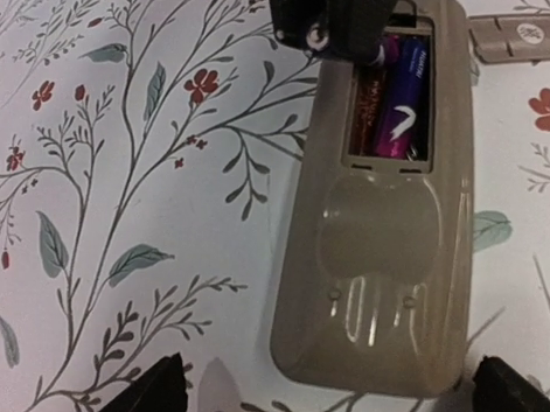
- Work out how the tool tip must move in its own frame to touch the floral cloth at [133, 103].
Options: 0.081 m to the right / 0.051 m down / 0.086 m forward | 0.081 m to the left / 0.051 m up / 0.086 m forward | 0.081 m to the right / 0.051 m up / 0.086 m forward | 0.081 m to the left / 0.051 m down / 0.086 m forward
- 0.081 m to the left / 0.051 m up / 0.086 m forward
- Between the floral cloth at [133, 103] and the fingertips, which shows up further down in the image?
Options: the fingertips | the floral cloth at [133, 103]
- the fingertips
